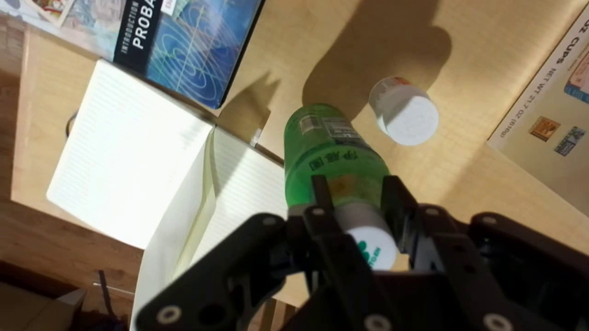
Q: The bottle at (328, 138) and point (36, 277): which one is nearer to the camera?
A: When the bottle at (328, 138) and point (36, 277) are compared by distance to the camera, the closer is the bottle at (328, 138).
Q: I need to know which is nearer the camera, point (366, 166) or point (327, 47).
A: Depth-wise, of point (366, 166) and point (327, 47), the nearer is point (366, 166).
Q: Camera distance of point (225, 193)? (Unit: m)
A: The distance between the lens and point (225, 193) is 0.410m.
